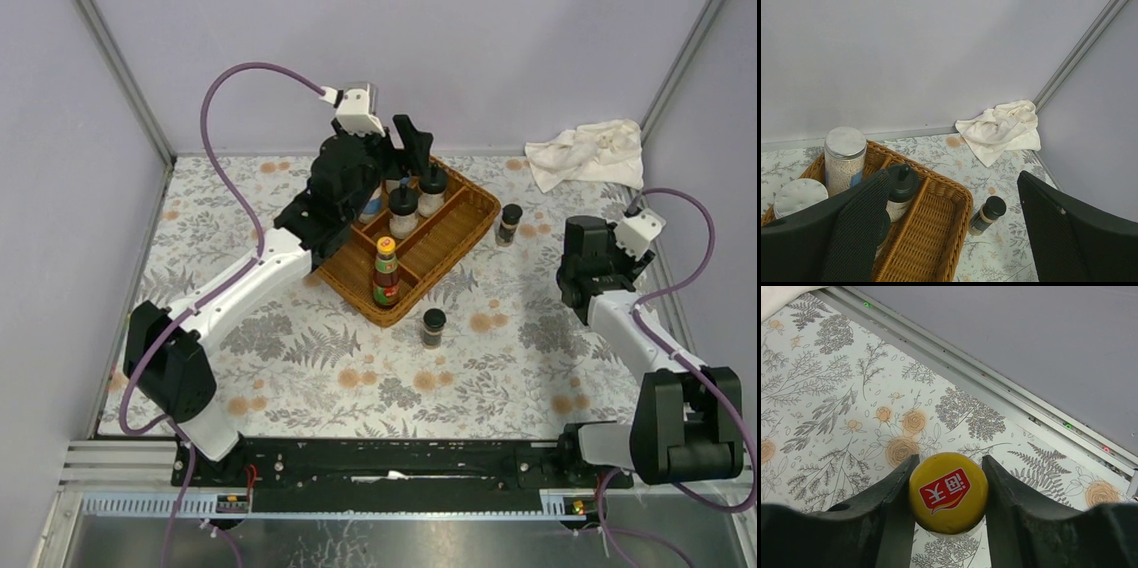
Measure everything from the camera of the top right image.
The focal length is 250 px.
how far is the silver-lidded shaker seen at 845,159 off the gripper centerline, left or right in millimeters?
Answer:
From here, 161 mm left.
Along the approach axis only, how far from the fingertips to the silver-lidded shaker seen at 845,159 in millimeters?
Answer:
Roughly 135 mm ahead of the tips.
